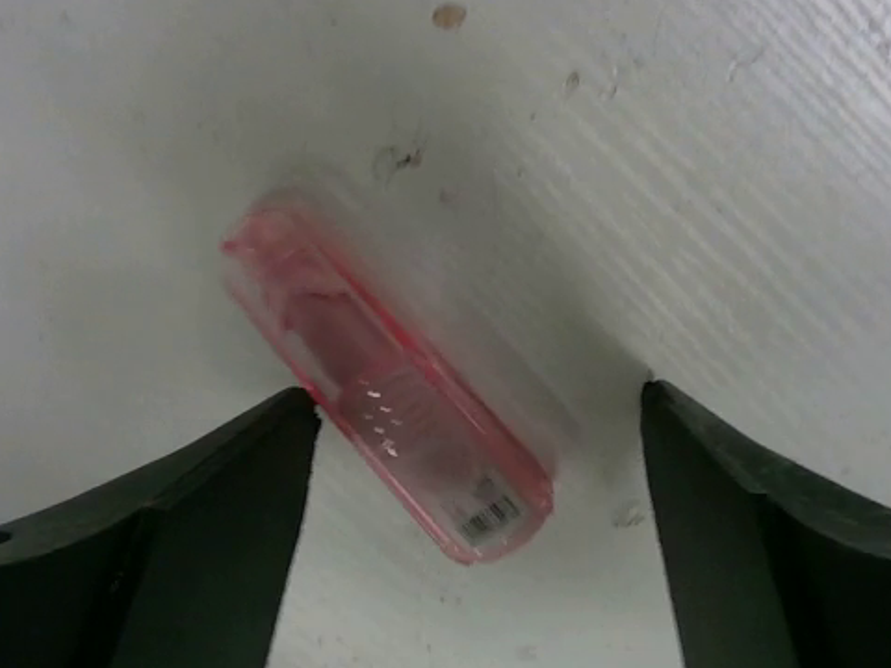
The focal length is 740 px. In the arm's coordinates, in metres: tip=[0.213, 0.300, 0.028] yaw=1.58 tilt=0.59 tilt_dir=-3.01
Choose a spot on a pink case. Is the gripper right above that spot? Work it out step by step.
Pink case: at (379, 385)
Going straight down, the gripper lands at: (477, 400)
Offset right in the picture ≈ -0.019 m
Offset up in the picture ≈ 0.005 m
Picture right, in the arm's axes = (cos(yaw), sin(yaw)) = (cos(1.58), sin(1.58)) = (-0.009, 1.000)
Picture up, in the arm's axes = (-sin(yaw), cos(yaw)) = (-1.000, -0.009)
Move = offset right * picture right + offset up * picture up = -0.019 * (-0.009, 1.000) + 0.005 * (-1.000, -0.009) = (-0.005, -0.019) m
Goal = tip + move = (0.213, 0.300) + (-0.005, -0.019) = (0.208, 0.281) m
Length of the move = sqrt((-0.005)^2 + (-0.019)^2) = 0.01965 m
Lined up (within 0.02 m)? 0.01965 < 0.02, so yes
